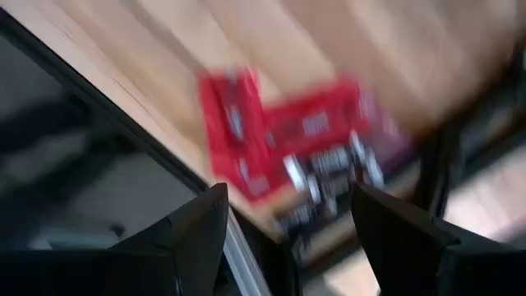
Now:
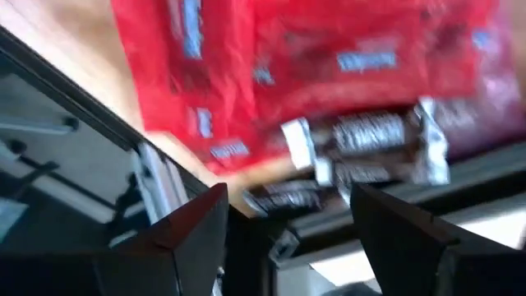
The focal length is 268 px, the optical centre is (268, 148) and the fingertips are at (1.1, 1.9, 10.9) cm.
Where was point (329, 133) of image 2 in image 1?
[309, 161]
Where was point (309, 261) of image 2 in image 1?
[322, 270]
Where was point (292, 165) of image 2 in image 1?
[295, 191]
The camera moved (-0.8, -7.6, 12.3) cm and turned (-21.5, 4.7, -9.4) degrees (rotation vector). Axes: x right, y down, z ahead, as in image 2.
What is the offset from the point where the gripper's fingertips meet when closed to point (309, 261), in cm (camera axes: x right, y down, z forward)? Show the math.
Match in image 1: (322, 270)
Lens distortion: small
Without the rotation = (322, 270) rotated by (21.5, -4.7, 9.4) degrees = (285, 166)
Parallax in y = 166 − 261 = -95 px
Pixels from centre = 166 − 148 = 18 px
Depth = (focal length × move down − pixels from centre × move ahead) ÷ parallax = (268 × (-7.6) − 18 × 12.3) ÷ (-95) = (-2036.8 − 221.4) ÷ (-95) = -2258.2 ÷ (-95) = 23.8 cm
Right of the camera = (x − centre x) × depth ÷ focal length = (309 − 268) × 23.8 ÷ 268 = 3.6 cm
Down from the camera = (y − centre y) × depth ÷ focal length = (261 − 148) × 23.8 ÷ 268 = 10.0 cm
From the fingertips = (right, down, depth) − fingertips = (3.6, 10.0, 23.8) − (1.1, 1.9, 10.9) = (2.5, 8.1, 12.9) cm
If I closed now, would that point be between the fingertips? no
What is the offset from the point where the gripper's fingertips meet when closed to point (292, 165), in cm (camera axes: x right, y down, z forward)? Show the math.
Match in image 1: (295, 191)
Lens distortion: small
Without the rotation = (295, 191) rotated by (21.5, -4.7, 9.4) degrees = (274, 92)
Parallax in y = 92 − 165 = -73 px
Pixels from centre = 92 − 148 = -56 px
Depth = (focal length × move down − pixels from centre × move ahead) ÷ parallax = (268 × (-7.6) − (-56) × 12.3) ÷ (-73) = (-2036.8 − (-688.8)) ÷ (-73) = -1348 ÷ (-73) = 18.5 cm
Right of the camera = (x − centre x) × depth ÷ focal length = (292 − 268) × 18.5 ÷ 268 = 1.7 cm
Down from the camera = (y − centre y) × depth ÷ focal length = (165 − 148) × 18.5 ÷ 268 = 1.2 cm
From the fingertips = (right, down, depth) − fingertips = (1.7, 1.2, 18.5) − (1.1, 1.9, 10.9) = (0.6, -0.7, 7.6) cm
If I closed now, would that point be between the fingertips? no
